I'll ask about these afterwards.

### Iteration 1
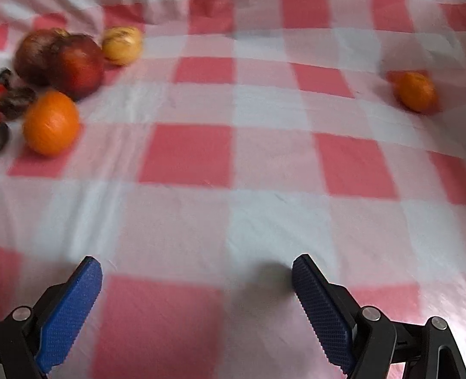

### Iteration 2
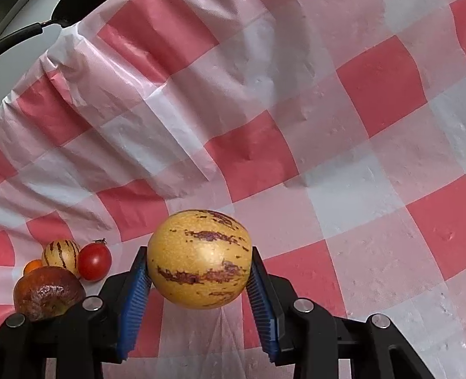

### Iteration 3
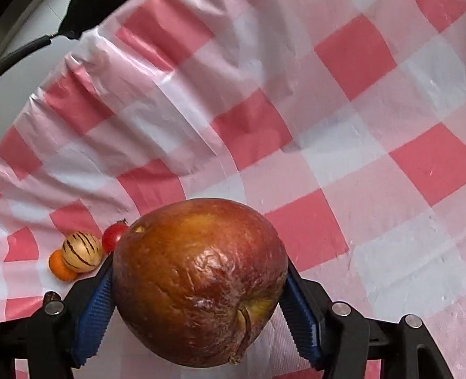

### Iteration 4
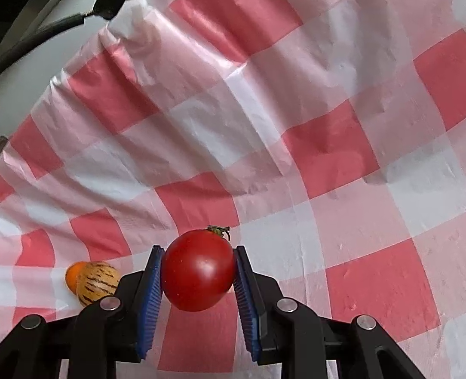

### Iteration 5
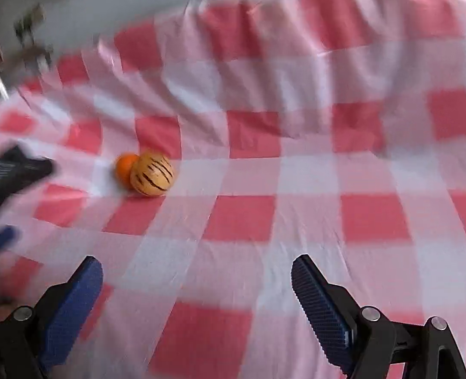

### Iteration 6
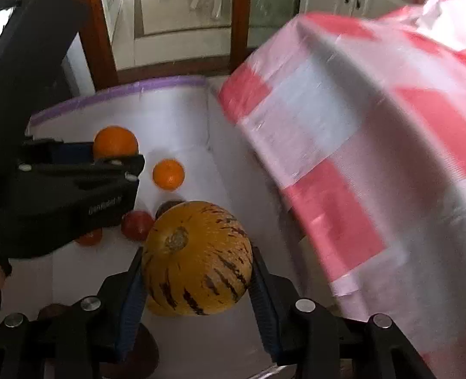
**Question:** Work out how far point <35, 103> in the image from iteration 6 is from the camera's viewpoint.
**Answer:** That's 7.3 cm.

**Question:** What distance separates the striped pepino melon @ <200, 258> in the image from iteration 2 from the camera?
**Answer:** Close to 9.1 cm.

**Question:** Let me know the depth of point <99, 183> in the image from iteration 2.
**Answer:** Close to 20.6 cm.

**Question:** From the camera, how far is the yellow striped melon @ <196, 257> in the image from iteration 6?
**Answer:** Around 9.2 cm.

